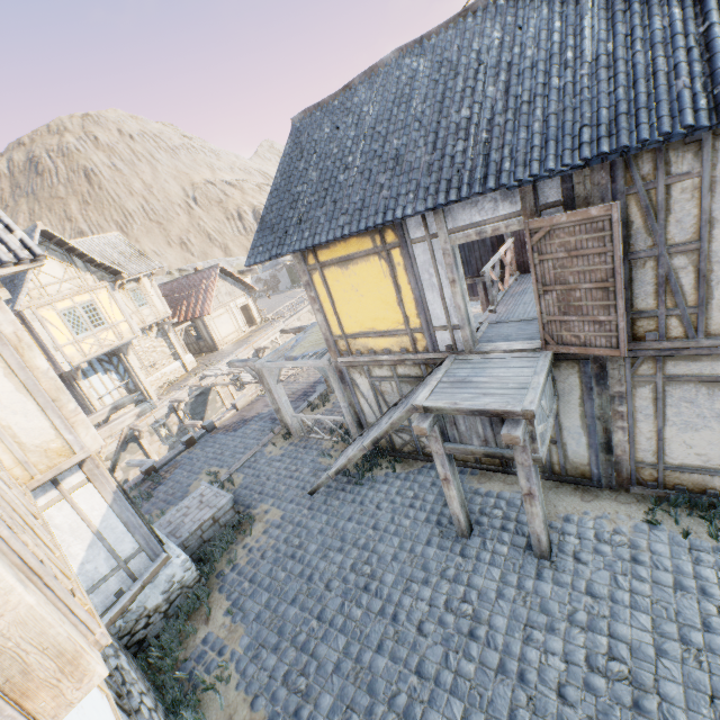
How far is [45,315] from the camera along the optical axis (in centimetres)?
1598

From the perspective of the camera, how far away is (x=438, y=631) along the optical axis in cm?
564

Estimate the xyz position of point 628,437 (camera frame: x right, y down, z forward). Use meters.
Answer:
(4.69, 1.35, 6.29)

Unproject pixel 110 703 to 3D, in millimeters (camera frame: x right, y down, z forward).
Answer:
(-3134, 4322, 4527)

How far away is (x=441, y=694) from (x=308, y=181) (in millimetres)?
9521

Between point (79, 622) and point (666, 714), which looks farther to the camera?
point (666, 714)

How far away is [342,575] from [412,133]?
842cm

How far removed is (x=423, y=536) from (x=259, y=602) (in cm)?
351

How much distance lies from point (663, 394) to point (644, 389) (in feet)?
0.82

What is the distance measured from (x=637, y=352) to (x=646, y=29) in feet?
13.8

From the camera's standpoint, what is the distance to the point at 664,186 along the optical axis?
4523 mm

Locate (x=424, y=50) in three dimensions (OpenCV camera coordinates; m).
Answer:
(1.31, -6.28, 7.29)

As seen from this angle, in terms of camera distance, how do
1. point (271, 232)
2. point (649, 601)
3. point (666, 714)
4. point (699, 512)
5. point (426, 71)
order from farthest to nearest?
point (271, 232), point (426, 71), point (699, 512), point (649, 601), point (666, 714)

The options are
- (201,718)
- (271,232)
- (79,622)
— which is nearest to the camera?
(79,622)

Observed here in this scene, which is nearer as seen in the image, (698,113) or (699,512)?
(698,113)

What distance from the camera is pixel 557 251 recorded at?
529cm

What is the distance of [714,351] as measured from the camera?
198 inches

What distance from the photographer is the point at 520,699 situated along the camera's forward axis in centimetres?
464

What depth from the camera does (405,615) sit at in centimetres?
601

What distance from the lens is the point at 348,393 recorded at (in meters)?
9.56

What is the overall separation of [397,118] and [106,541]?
972cm

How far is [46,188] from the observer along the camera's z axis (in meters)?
74.7

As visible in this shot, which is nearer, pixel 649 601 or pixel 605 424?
pixel 649 601
